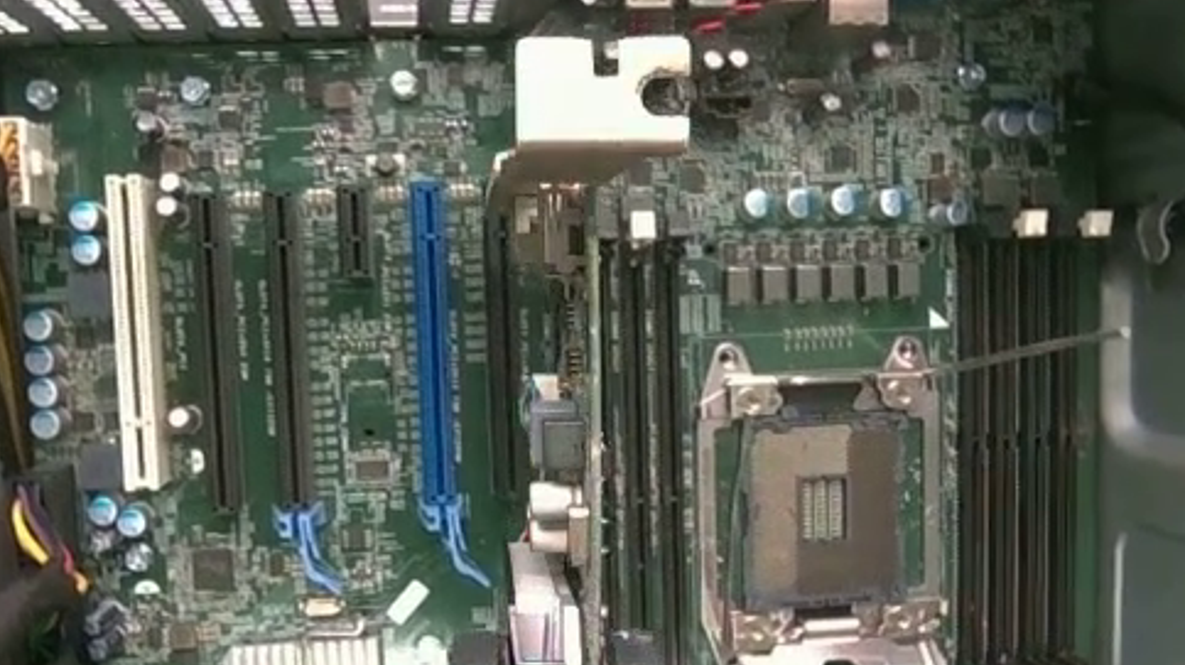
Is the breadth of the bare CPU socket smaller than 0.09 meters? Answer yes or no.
yes
